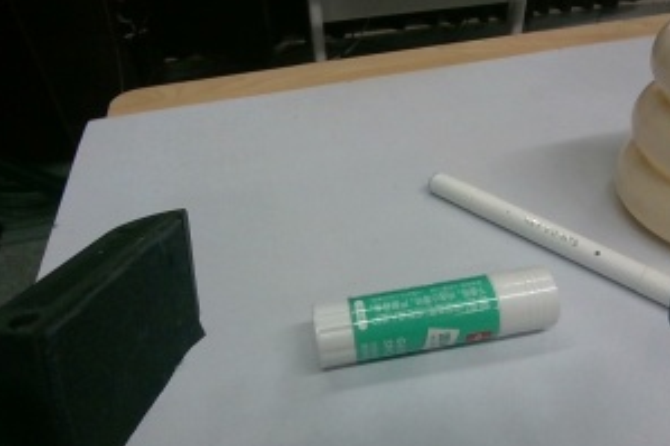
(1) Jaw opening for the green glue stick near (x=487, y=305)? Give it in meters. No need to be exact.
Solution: About 0.02 meters
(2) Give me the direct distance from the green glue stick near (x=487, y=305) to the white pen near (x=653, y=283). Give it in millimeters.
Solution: About 81 millimeters
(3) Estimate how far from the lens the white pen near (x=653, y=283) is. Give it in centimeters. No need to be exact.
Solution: About 21 centimeters
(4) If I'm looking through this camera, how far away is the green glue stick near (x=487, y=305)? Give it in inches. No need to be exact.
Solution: About 7 inches
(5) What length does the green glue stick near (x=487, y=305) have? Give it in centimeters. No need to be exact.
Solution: About 9 centimeters
